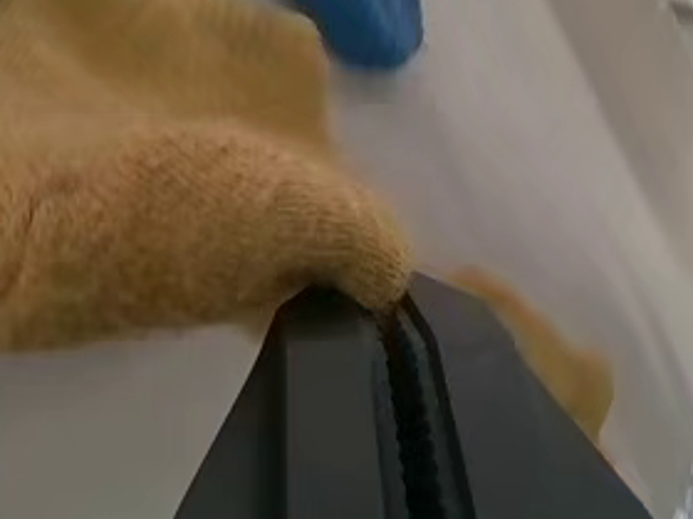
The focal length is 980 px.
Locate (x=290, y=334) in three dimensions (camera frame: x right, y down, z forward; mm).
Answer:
(-4, 6, 78)

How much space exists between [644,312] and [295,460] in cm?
36.0

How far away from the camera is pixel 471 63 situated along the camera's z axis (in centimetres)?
35.3

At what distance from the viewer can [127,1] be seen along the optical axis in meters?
0.178

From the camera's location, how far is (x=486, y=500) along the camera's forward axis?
6.5 cm

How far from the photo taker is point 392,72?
0.300 meters

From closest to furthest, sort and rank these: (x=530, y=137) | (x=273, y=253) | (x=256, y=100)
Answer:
1. (x=273, y=253)
2. (x=256, y=100)
3. (x=530, y=137)

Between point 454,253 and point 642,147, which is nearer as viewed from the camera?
point 454,253

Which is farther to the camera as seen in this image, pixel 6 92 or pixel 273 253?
pixel 6 92

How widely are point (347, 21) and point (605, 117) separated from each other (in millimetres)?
228

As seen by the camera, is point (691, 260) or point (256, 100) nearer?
point (256, 100)

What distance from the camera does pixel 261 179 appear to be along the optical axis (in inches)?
3.23

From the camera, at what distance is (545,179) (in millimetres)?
373

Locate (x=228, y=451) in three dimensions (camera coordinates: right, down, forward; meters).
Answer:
(-0.009, 0.014, 0.071)

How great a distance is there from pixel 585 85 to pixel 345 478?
418mm

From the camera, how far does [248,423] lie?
0.073 m

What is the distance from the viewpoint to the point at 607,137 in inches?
17.90

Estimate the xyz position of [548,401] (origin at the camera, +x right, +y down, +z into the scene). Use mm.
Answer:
(15, 11, 74)

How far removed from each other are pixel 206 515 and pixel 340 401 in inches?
0.50

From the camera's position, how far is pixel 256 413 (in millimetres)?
74

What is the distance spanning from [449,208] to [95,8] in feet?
0.488

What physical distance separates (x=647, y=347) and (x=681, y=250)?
0.109m

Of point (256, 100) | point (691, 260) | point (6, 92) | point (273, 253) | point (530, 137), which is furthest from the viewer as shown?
point (691, 260)
